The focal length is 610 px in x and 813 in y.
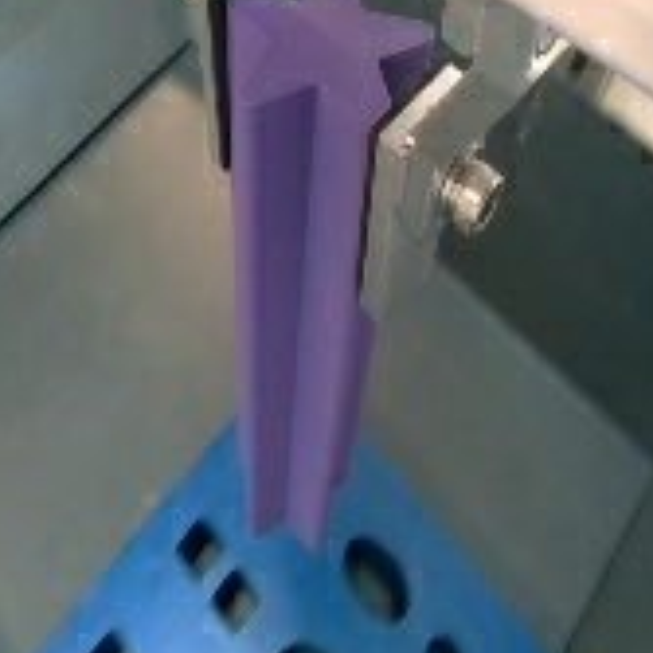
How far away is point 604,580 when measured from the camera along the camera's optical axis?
0.42m

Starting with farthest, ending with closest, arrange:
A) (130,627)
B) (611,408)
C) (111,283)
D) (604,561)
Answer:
(111,283) → (611,408) → (604,561) → (130,627)

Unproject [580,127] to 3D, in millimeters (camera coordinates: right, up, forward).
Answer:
(158, 94, 389)

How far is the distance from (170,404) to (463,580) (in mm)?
229

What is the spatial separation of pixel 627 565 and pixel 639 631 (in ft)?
0.14

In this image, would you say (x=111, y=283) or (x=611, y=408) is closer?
(x=611, y=408)

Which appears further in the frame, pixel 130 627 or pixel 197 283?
pixel 197 283

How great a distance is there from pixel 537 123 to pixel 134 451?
12.95 inches

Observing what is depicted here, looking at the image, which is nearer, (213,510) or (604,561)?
(213,510)

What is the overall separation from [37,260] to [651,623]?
1.603 feet

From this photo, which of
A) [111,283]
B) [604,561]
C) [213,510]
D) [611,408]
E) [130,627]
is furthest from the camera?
[111,283]

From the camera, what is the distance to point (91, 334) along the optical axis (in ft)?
1.56

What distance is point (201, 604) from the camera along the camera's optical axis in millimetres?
360

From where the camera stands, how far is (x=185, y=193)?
52.6 centimetres

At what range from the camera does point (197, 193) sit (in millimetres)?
526

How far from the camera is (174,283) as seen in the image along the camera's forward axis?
494mm

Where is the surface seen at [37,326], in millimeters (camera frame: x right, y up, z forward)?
(-233, 0, 475)

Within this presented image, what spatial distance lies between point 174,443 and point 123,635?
119 mm

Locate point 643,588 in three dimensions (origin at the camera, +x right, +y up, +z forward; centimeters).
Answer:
(20.1, -12.6, 40.2)

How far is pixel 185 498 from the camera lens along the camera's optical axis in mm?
383

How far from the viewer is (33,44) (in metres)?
0.51

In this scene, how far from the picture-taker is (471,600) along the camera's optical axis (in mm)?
369

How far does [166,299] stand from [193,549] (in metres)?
0.16
